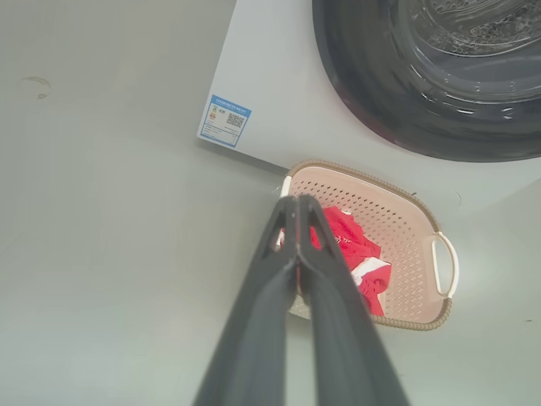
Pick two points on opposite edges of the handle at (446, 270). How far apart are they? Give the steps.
Physical size ~ 11.4 cm
Edges: (441, 232), (450, 298)
Size in pixels = sqrt((450 - 441)**2 + (298 - 232)**2) = 67 px
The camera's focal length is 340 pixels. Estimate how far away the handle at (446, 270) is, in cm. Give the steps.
Depth = focal length * physical size / size in pixels = 340 * 11.4 / 67 = 57.9 cm
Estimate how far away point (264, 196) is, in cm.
67.0
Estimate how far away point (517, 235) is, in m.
0.97
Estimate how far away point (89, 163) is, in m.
0.56
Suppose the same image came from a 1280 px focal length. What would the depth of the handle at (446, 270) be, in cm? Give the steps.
Depth = focal length * physical size / size in pixels = 1280 * 11.4 / 67 = 217.8 cm
